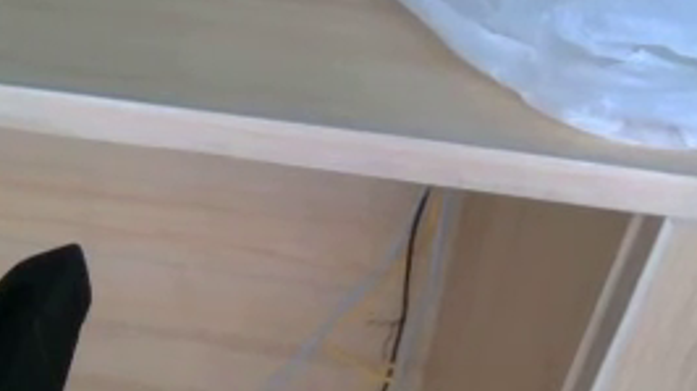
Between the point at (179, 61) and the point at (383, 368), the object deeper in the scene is the point at (383, 368).
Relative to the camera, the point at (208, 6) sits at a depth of 354 mm.
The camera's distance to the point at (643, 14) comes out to 294 mm.
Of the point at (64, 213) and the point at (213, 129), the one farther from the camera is the point at (64, 213).
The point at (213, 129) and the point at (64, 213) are 704 mm apart.
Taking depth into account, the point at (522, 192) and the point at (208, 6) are 151 mm apart.
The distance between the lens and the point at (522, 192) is 285 mm.
